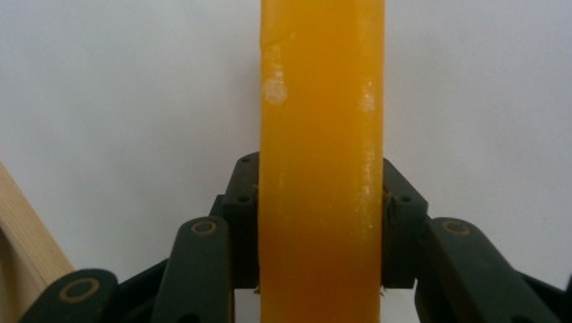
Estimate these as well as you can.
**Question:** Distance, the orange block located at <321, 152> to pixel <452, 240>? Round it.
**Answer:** Roughly 4 cm in a straight line.

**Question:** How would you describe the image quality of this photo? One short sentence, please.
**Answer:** The picture is a bit soft and grainy, with fairly dim, even lighting.

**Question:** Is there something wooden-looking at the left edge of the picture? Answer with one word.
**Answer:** Yes

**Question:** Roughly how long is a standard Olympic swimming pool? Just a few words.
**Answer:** 50 metres long

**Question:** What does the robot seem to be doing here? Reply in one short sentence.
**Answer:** The gripper seems to be grasping or holding a long orange object.

